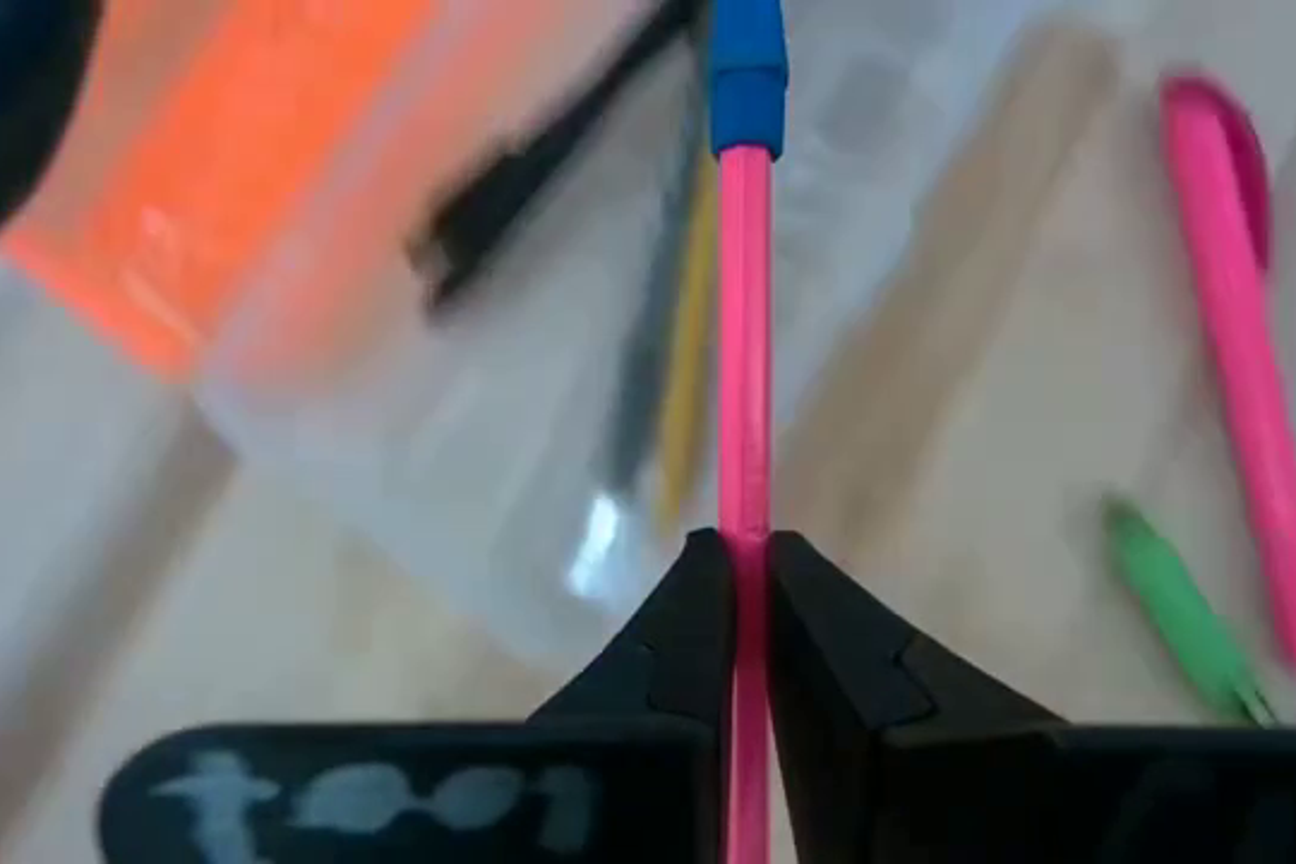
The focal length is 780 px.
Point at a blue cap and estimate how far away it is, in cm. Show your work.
Pixel: (735, 61)
Endpoints: (709, 79), (786, 79)
Apparent span = 786 − 709 = 77 px
Real span ≈ 1.0 cm
Distance from the camera = focal length × real span / apparent span = 780 × 1.0 / 77 = 10.1 cm
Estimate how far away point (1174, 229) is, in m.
0.18
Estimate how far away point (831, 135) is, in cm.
20.5
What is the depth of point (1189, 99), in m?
0.18
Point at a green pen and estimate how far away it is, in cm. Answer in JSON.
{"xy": [1194, 632], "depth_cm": 15.4}
